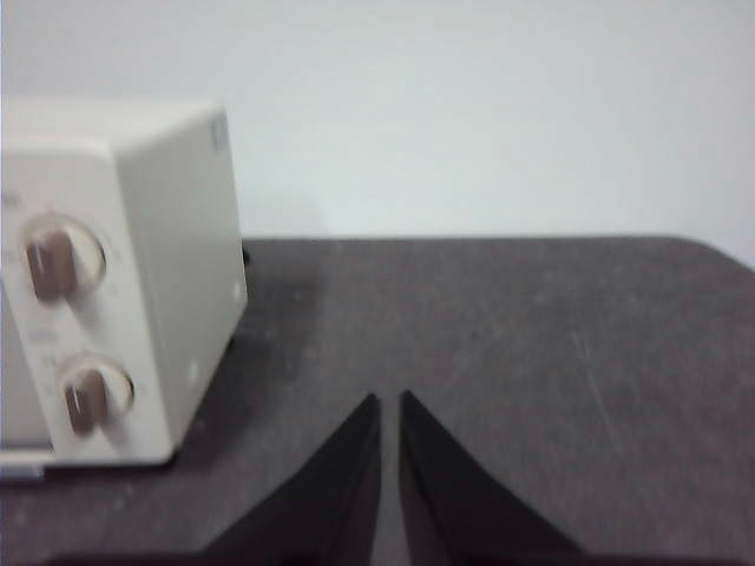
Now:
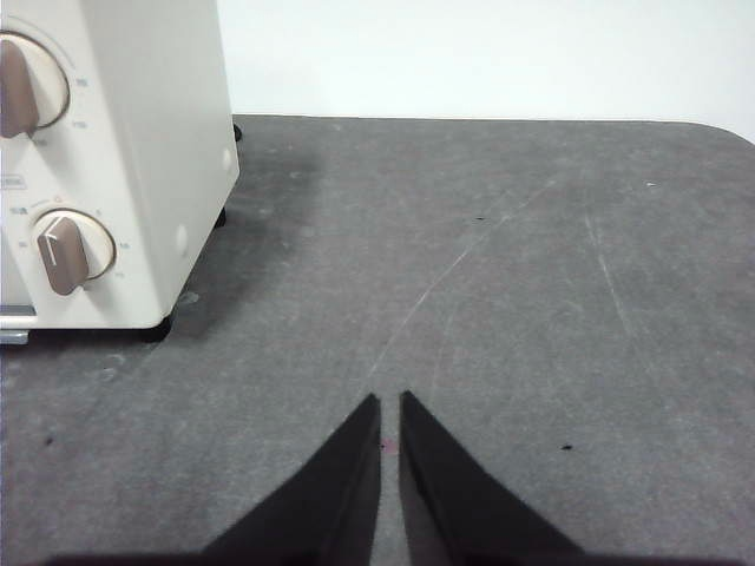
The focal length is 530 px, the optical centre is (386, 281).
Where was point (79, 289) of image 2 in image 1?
[97, 429]
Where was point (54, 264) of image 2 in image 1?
[79, 412]
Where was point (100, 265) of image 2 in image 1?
[119, 408]
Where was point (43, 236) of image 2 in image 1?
[70, 387]
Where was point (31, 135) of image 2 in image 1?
[67, 298]
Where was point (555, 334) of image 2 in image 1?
[547, 456]
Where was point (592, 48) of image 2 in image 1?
[570, 173]
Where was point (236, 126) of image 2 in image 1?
[245, 253]
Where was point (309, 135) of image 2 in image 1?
[312, 256]
